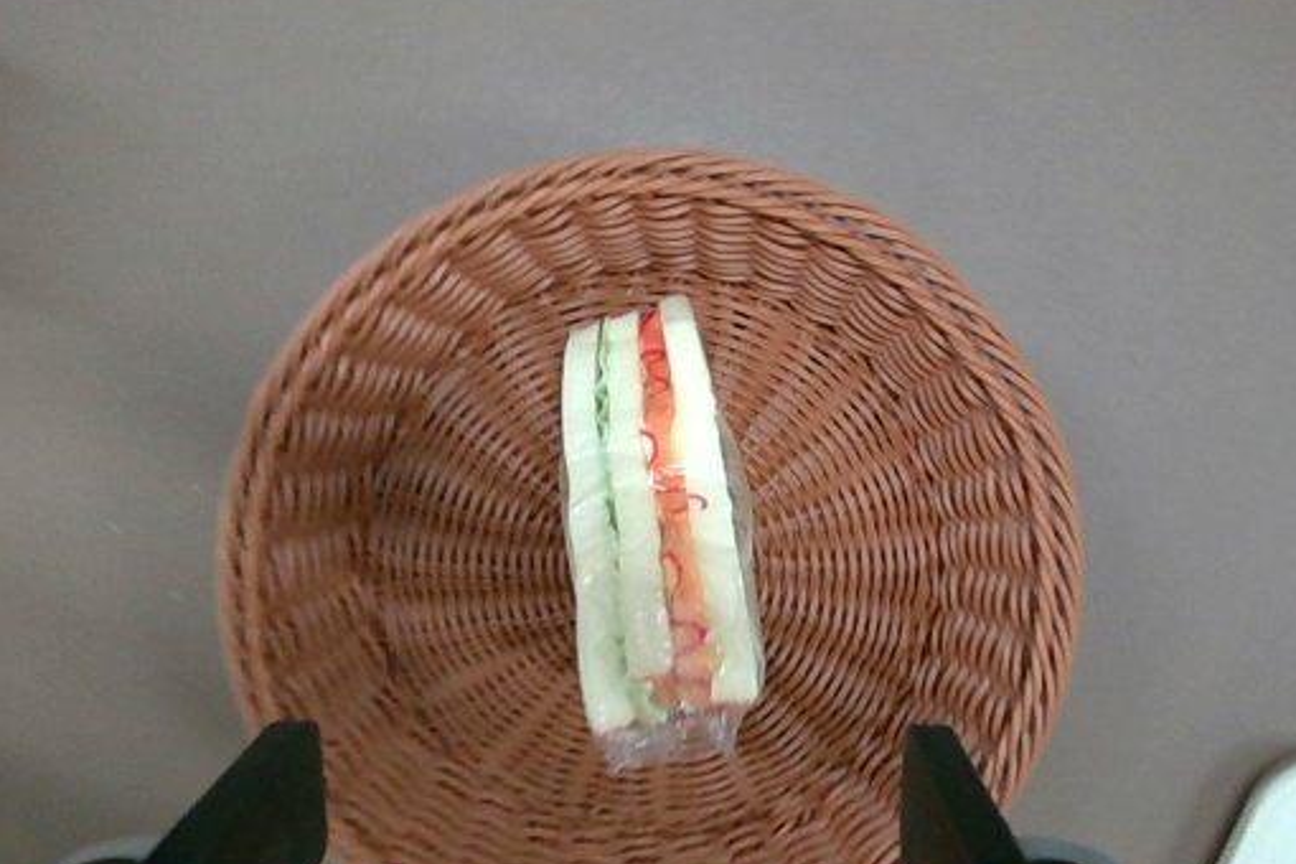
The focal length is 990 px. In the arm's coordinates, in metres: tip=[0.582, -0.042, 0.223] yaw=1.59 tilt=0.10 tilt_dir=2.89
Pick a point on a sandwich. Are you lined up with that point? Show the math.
Sandwich: at (656, 540)
Going straight down, the gripper lands at: (636, 586)
Error right in the picture: about 0.005 m
Error up in the picture: about 0.012 m
Picture right, in the arm's axes = (cos(yaw), sin(yaw)) = (cos(1.59), sin(1.59)) = (-0.019, 1.000)
Picture up, in the arm's axes = (-sin(yaw), cos(yaw)) = (-1.000, -0.019)
Move = error right * picture right + error up * picture up = 0.005 * (-0.019, 1.000) + 0.012 * (-1.000, -0.019) = (-0.012, 0.005) m
New position = tip + move = (0.582, -0.042) + (-0.012, 0.005) = (0.570, -0.037) m
Length of the move = sqrt((-0.012)^2 + 0.005^2) = 0.013 m
Lined up (within 0.02 m)? 0.013 < 0.02, so yes
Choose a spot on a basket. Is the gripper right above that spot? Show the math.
Basket: at (382, 565)
Going straight down, the gripper lands at: (636, 586)
Error right in the picture: about -0.099 m
Error up in the picture: about -0.014 m, after correcting for the viewing angle (in raw pixels, the point is above the landing spot)
Picture right, in the arm's axes = (cos(yaw), sin(yaw)) = (cos(1.59), sin(1.59)) = (-0.019, 1.000)
Picture up, in the arm's axes = (-sin(yaw), cos(yaw)) = (-1.000, -0.019)
Move = error right * picture right + error up * picture up = -0.099 * (-0.019, 1.000) + (-0.014) * (-1.000, -0.019) = (0.016, -0.099) m
New position = tip + move = (0.582, -0.042) + (0.016, -0.099) = (0.598, -0.141) m
Length of the move = sqrt(0.016^2 + (-0.099)^2) = 0.100 m
Lined up (within 0.02 m)? 0.100 >= 0.02, so no
